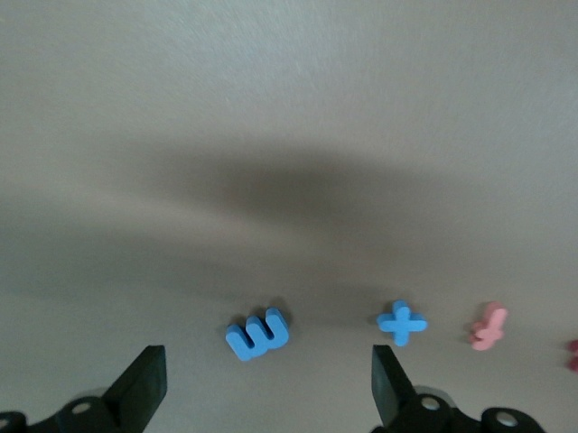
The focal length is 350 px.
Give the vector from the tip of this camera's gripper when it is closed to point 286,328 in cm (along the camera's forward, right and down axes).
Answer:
(5.2, 0.7, 0.5)

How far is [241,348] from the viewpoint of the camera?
8.54 inches

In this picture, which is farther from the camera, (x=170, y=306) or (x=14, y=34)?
(x=170, y=306)

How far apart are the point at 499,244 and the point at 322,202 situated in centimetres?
11.2

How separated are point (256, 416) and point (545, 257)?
0.217 meters

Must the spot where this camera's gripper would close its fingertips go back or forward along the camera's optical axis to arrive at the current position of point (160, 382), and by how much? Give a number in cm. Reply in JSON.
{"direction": "back", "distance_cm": 2.1}

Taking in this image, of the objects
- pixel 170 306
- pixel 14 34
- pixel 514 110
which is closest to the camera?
pixel 14 34

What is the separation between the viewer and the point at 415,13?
166mm

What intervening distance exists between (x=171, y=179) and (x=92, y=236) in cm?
5.7

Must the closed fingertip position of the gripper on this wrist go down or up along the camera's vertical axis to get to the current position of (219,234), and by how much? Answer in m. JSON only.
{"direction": "up", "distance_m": 0.055}

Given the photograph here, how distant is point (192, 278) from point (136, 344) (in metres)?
0.061

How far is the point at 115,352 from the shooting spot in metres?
0.220

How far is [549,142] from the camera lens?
0.624ft

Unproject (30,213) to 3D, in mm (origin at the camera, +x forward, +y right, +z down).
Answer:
(188, -142, -4)

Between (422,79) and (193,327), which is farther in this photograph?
(193,327)

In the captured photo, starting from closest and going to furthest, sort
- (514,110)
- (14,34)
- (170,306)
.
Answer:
(14,34), (514,110), (170,306)

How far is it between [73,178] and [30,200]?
2.8 cm

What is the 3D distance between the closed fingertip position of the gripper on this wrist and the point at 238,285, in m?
0.055

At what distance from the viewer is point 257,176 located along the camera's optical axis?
0.616ft

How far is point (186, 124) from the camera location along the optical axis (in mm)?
177

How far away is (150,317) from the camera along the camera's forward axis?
21.3 centimetres

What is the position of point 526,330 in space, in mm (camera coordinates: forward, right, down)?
(233, 157, 74)

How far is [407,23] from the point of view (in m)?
0.167

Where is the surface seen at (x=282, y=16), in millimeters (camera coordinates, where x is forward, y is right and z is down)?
(163, -5, -96)

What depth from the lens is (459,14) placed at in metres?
0.167

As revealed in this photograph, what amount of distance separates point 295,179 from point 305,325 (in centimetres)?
9.5
